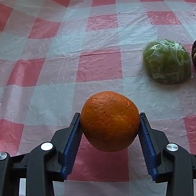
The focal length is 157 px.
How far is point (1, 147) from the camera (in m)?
0.124
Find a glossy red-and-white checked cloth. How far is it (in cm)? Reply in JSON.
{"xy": [100, 32], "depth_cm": 25.0}
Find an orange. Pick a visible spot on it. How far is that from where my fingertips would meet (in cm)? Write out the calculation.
Where the fingertips would meet: at (110, 119), depth ≈ 13.1 cm
Orange: at (110, 120), depth ≈ 9.5 cm
Forward = object depth − fingertip depth = 9.5 − 13.1 = -3.6 cm
Right of the fingertips ≈ 0.0 cm
Down from the fingertips ≈ -0.9 cm
Total distance = √(forward² + right² + down²) = √((-3.6)² + 0.0² + (-0.9)²) = 3.7 cm
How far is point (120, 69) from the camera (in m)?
0.190
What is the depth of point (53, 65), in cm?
21.2
